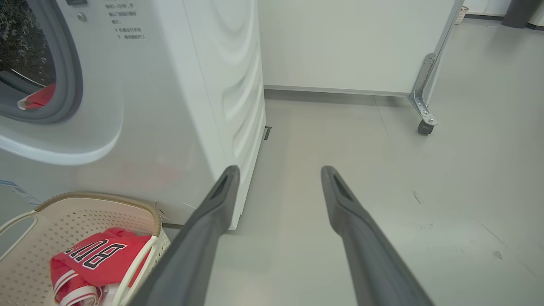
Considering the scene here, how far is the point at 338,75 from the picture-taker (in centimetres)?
78.4

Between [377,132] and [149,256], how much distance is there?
2.488ft

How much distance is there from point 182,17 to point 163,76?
0.063 meters

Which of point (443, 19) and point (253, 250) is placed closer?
point (253, 250)

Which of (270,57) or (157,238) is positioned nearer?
(157,238)

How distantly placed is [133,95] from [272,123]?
0.604 m

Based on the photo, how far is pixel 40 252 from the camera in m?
0.389

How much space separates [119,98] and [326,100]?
0.819 m

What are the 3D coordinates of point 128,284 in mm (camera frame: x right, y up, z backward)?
(-196, -164, -280)

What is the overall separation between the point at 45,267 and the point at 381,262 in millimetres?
613

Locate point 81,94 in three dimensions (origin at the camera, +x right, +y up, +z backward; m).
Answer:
(-0.249, 0.095, -0.269)

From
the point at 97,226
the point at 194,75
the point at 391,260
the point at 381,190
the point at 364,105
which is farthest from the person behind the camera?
the point at 364,105

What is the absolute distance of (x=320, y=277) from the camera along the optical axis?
1.362 ft

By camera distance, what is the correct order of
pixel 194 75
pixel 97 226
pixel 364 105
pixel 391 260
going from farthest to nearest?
pixel 364 105 > pixel 97 226 > pixel 194 75 > pixel 391 260

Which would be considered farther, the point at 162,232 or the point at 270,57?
the point at 270,57

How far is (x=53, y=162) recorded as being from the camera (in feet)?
1.182

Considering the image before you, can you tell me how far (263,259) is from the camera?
17.65 inches

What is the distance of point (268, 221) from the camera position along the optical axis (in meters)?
0.513

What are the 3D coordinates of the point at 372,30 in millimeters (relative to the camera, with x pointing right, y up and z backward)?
(336, 440, -666)

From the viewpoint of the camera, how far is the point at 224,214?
0.086m

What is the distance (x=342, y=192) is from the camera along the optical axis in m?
0.095

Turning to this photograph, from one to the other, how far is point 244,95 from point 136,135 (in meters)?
0.259

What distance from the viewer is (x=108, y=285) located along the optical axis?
1.198ft
